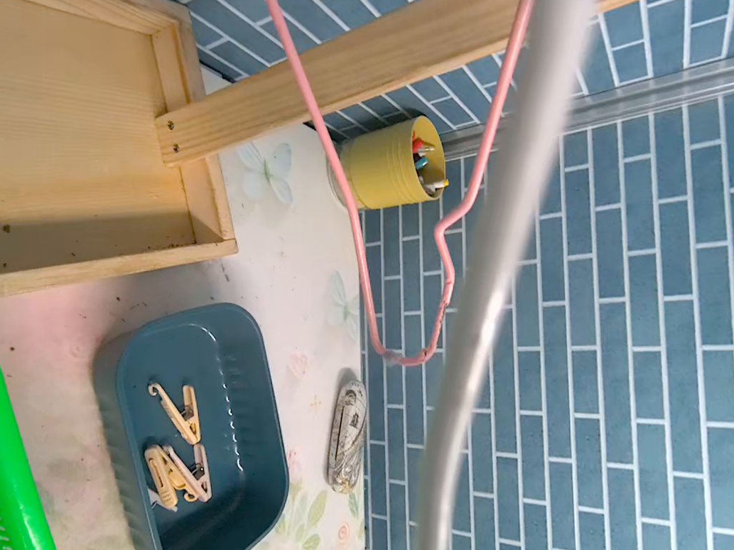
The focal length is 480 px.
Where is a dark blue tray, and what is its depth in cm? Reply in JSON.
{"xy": [198, 347], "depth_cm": 52.7}
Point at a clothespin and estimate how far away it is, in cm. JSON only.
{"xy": [184, 418], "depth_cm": 50.4}
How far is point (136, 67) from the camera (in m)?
0.47
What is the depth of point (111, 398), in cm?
41.4
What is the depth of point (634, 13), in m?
0.51
